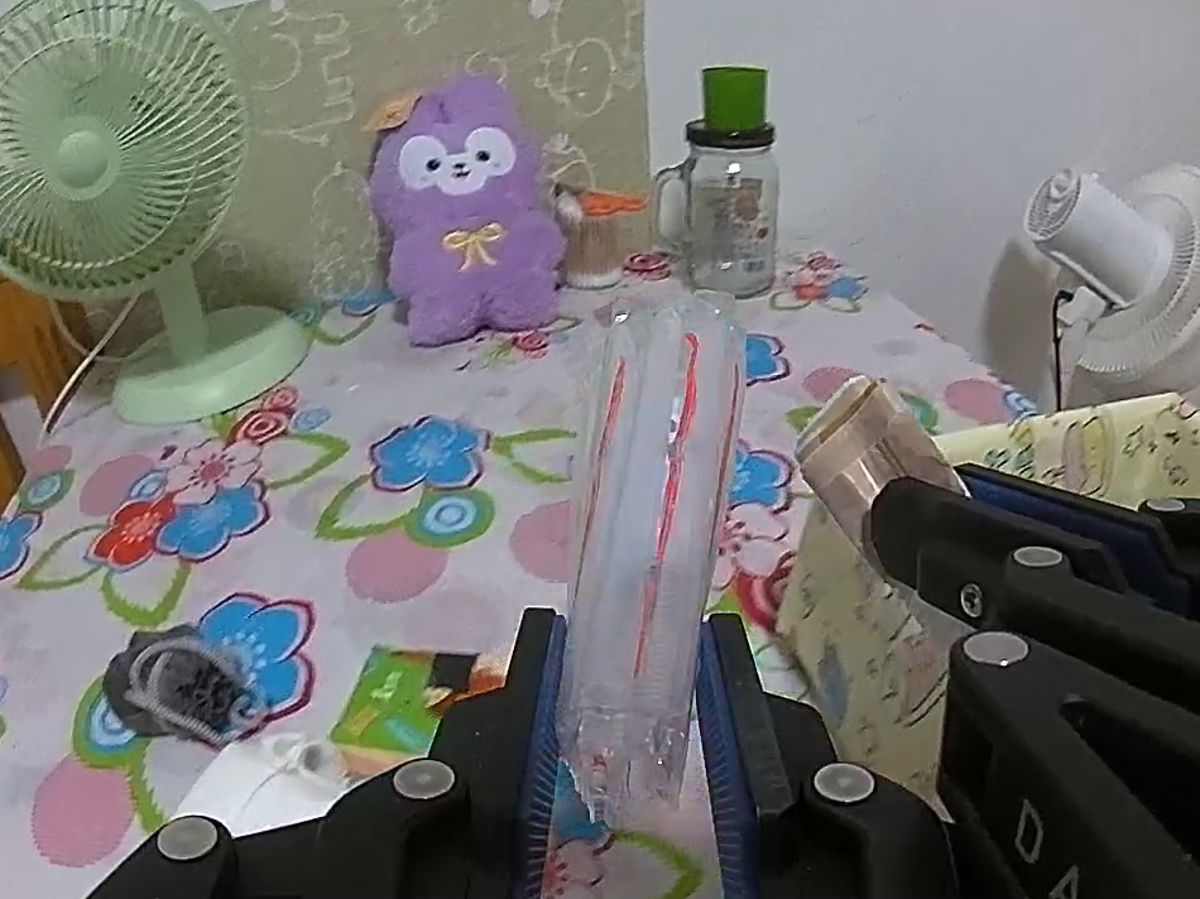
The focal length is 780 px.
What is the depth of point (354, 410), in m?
0.504
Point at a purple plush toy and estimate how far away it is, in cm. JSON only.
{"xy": [471, 220], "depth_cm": 56.0}
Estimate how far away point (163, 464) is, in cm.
45.6
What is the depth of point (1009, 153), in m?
0.791
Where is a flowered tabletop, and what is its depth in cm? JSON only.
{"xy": [389, 561], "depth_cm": 37.6}
